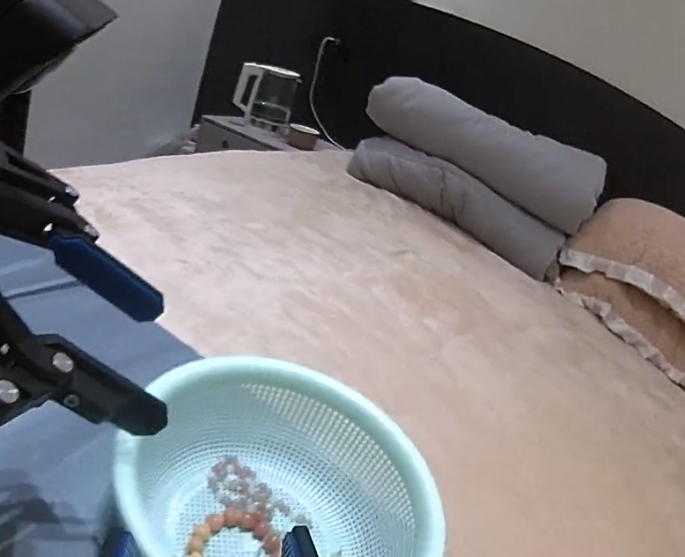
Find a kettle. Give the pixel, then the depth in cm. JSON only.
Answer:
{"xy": [268, 96], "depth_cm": 177.6}

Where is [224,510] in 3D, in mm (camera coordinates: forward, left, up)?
(349, 80, -163)

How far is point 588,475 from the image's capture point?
1.962 feet

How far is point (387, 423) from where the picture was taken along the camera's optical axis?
15.01 inches

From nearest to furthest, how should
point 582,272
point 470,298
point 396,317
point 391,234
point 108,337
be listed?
point 108,337, point 396,317, point 470,298, point 391,234, point 582,272

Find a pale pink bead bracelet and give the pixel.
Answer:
(241, 484)

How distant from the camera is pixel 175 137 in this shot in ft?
7.364

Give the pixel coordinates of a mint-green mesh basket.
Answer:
[254,367]

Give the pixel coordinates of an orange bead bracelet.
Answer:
(197, 550)

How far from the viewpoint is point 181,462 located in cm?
35.4

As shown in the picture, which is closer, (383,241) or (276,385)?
(276,385)

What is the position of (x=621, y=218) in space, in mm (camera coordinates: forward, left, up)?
(1241, -713, 189)

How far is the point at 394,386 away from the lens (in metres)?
0.595

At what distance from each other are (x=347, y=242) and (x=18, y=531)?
741 millimetres

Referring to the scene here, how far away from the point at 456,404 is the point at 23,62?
1.902 feet

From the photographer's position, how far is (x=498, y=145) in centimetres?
127.2

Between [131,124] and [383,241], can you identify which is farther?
[131,124]

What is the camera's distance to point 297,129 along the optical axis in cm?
170.6

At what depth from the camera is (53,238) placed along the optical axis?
206 mm

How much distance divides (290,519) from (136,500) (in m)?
0.149

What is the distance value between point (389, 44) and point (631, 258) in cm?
105.4
